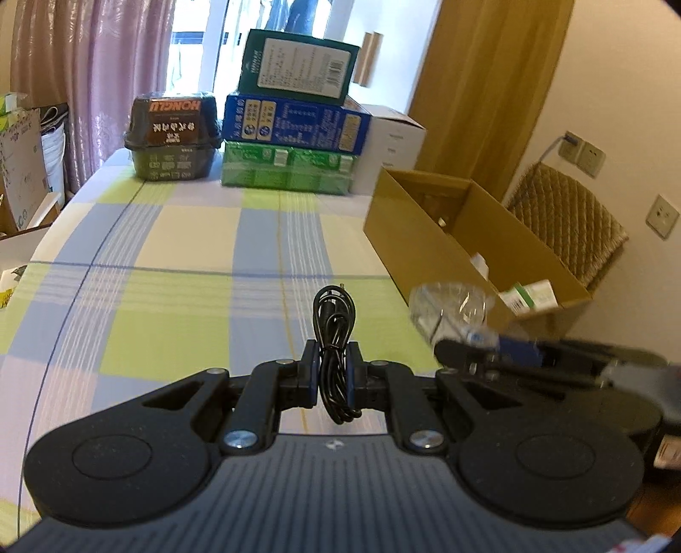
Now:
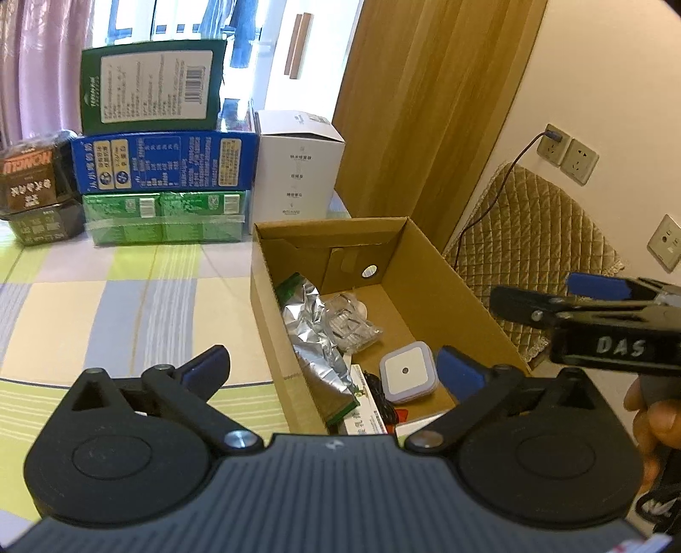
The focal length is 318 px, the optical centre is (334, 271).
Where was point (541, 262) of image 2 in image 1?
[563, 238]
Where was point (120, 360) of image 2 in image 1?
[269, 259]
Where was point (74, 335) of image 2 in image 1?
[219, 240]
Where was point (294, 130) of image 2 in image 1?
[393, 117]
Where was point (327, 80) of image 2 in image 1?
[399, 88]
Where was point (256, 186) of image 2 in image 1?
[363, 154]
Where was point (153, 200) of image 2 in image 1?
[287, 152]
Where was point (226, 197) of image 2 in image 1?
[342, 158]
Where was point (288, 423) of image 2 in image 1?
[407, 301]
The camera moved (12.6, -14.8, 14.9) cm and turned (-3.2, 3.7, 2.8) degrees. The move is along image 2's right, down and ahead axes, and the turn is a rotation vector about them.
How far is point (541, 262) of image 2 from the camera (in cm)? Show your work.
Same point in image 1: (563, 238)
Lens distortion: too large to triangulate
Depth by eye: about 62.4 cm
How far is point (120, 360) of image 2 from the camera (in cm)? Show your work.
Same point in image 1: (269, 259)
Lens distortion: too large to triangulate
Depth by eye: about 30.5 cm
